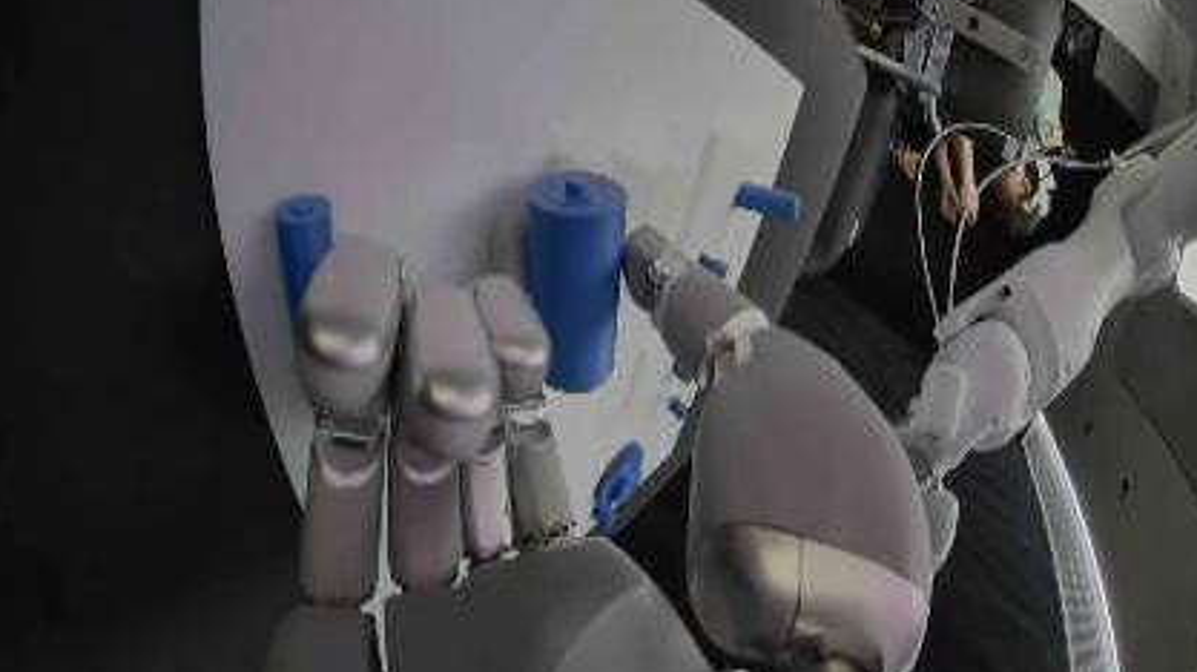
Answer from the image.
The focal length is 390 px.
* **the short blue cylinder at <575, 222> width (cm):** 3.3
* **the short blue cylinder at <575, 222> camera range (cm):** 12.8
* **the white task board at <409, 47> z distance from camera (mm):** 94
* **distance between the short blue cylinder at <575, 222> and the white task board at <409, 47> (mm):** 69
